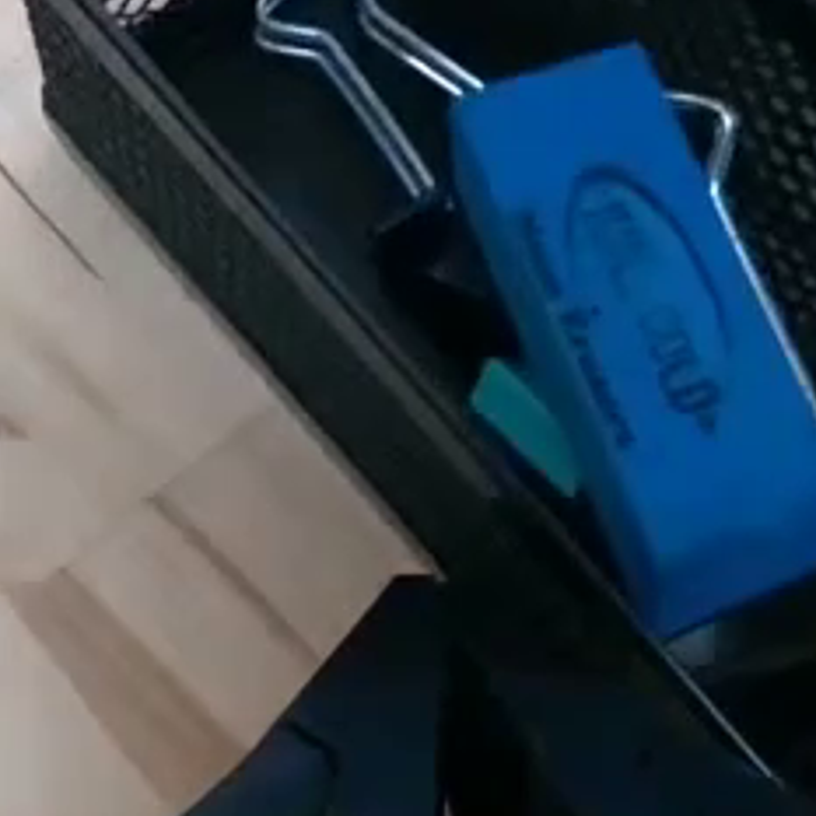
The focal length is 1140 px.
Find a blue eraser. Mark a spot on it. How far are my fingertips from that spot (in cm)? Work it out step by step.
Where the fingertips would meet: pixel (454, 619), depth ≈ 10.9 cm
Blue eraser: pixel (660, 358), depth ≈ 11.0 cm
Forward = object depth - fingertip depth = 11.0 - 10.9 = 0.1 cm
Right of the fingertips ≈ 2.0 cm
Down from the fingertips ≈ -2.5 cm
Distance = √(forward² + right² + down²) = √(0.1² + 2.0² + (-2.5)²) = 3.2 cm
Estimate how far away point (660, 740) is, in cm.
7.2
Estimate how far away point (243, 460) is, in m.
0.120
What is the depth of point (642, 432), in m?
0.108
